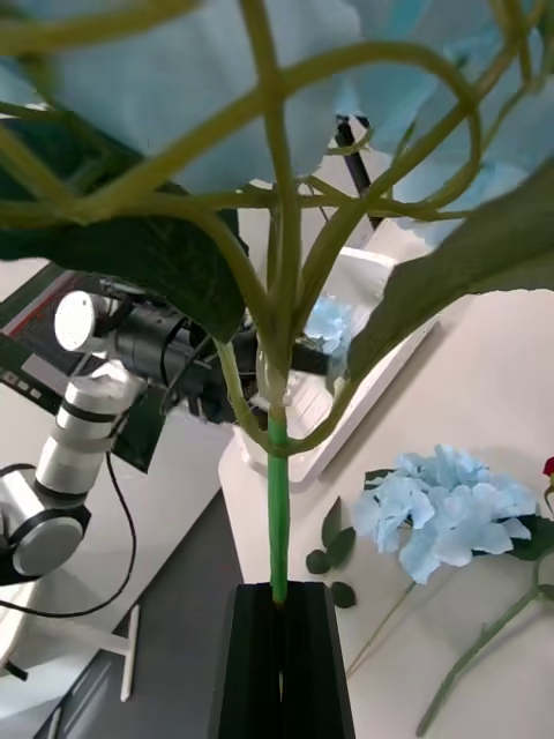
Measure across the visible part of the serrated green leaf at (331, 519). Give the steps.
Real size ≈ 6.1 cm
Edges: (329, 544), (334, 501)
Size in pixels = sqrt((334 - 329)^2 + (544 - 501)^2) = 43 px
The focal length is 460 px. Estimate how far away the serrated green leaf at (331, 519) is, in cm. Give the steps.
Distance from the camera = focal length * real size / size in pixels = 460 * 6.1 / 43 = 65.3 cm
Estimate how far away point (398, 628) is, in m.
0.46
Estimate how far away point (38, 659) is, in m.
2.89
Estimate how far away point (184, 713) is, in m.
1.96
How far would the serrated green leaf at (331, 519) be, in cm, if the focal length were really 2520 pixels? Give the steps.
Distance from the camera = focal length * real size / size in pixels = 2520 * 6.1 / 43 = 357.5 cm
